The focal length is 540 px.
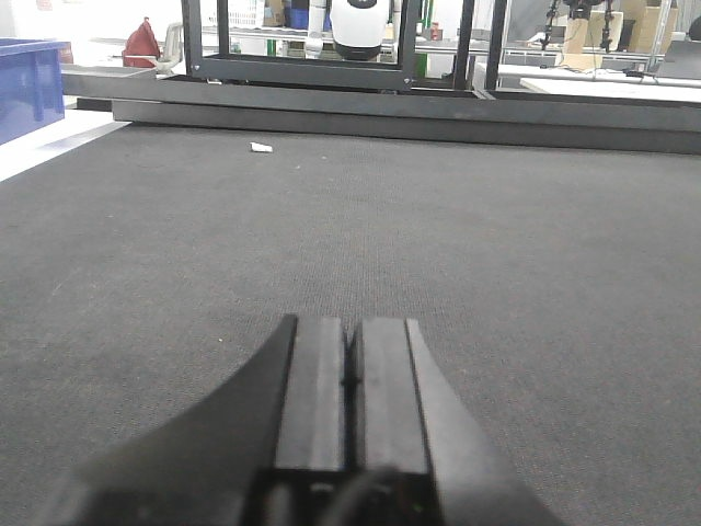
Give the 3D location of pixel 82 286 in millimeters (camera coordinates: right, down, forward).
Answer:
(-202, 39, 427)

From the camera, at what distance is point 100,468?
66 mm

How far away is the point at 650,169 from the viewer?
33.54 inches

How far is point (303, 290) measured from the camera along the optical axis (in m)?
0.436

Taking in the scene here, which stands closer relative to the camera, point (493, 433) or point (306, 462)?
point (306, 462)

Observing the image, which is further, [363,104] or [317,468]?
[363,104]

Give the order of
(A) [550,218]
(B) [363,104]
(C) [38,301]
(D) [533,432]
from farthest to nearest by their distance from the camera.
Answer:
(B) [363,104], (A) [550,218], (C) [38,301], (D) [533,432]

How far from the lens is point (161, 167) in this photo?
0.749 meters

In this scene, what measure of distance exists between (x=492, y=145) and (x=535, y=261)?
1.592ft

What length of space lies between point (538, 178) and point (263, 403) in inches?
30.29

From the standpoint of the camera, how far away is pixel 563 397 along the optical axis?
331 mm

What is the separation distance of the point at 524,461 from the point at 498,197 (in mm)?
456

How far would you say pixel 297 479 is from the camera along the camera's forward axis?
7.3 centimetres

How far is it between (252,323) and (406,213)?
287 mm

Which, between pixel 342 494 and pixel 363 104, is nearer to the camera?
pixel 342 494

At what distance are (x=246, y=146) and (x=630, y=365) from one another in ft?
2.147

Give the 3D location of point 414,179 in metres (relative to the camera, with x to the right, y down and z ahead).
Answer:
(0.104, -0.079, 0.746)

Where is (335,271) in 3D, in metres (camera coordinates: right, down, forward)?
(-0.003, 0.030, 0.474)

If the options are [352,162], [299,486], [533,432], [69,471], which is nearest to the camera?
[299,486]

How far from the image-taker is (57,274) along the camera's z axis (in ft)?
1.453

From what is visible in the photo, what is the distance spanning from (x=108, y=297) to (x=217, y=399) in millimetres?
362

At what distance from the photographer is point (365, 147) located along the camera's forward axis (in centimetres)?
89.9

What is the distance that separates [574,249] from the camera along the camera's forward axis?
1.805 ft
